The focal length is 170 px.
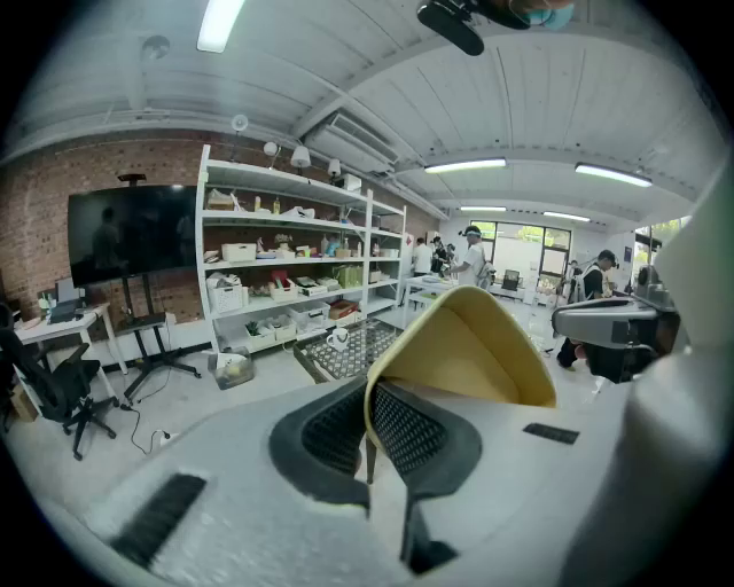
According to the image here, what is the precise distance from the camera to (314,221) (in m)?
1.74

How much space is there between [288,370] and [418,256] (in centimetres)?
334.9

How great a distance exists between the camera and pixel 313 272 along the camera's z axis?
2.52m

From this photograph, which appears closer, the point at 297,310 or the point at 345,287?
the point at 297,310

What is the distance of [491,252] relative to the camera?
17.410ft

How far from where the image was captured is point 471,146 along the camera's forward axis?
1.92 meters

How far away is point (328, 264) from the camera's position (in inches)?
95.51

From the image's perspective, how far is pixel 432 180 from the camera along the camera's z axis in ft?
11.51

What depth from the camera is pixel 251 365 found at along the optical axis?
1.34 meters

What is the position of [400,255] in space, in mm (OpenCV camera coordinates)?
(662, -714, 3247)

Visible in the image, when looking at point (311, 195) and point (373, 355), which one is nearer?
point (373, 355)

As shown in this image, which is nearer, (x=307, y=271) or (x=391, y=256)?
(x=307, y=271)

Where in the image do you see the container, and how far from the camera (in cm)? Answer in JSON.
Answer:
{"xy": [466, 351], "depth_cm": 13.8}

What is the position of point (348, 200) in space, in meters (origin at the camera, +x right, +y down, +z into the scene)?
(-0.257, -1.298, 2.258)

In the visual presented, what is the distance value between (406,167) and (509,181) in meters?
2.24

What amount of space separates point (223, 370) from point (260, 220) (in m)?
1.56

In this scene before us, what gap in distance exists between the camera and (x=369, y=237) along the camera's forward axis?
8.024 ft

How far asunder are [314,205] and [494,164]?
2.62 metres
